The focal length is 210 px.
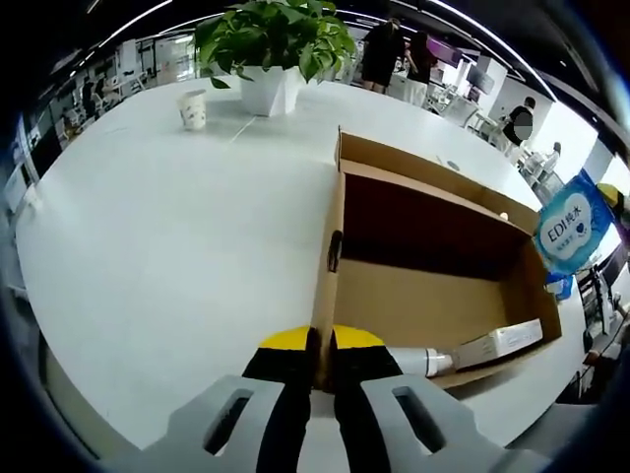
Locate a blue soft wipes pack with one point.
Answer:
(567, 228)

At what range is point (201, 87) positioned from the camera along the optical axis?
61.9 centimetres

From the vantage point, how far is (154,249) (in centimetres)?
18.5

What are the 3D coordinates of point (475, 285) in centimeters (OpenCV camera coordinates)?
(20.3, 6.8, 21.3)

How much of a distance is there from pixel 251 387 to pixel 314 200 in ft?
0.773

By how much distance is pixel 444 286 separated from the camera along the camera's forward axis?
20.6 cm

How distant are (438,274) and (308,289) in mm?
151

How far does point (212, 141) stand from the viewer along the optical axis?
33.2 centimetres

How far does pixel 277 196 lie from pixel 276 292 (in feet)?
0.423

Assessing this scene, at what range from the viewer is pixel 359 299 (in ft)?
0.603

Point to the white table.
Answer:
[166,257]

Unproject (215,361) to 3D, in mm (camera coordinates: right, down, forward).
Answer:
(-93, 110, 137)

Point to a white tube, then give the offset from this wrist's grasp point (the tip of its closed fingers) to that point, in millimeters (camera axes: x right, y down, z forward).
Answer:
(419, 353), offset (81, 46, 9)

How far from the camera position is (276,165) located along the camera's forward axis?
1.001 feet

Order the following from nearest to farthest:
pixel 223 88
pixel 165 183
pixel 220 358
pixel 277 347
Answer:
1. pixel 277 347
2. pixel 220 358
3. pixel 165 183
4. pixel 223 88

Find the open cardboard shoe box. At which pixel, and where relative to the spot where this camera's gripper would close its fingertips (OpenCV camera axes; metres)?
[423,297], offset (0.110, 0.016, 0.069)

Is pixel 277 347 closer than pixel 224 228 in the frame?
Yes

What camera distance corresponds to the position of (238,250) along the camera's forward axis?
207mm

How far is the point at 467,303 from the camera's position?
0.196 metres

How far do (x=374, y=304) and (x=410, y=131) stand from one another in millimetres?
539

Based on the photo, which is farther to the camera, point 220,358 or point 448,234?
point 448,234

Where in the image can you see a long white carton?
[497,340]

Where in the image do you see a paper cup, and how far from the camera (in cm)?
(192, 108), 31.2 cm
